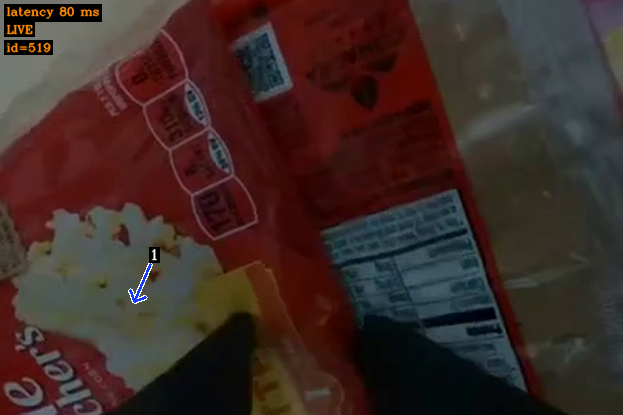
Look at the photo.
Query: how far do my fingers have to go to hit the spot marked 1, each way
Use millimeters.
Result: Left by 40 mm, up by 6 mm, forward by 4 mm.
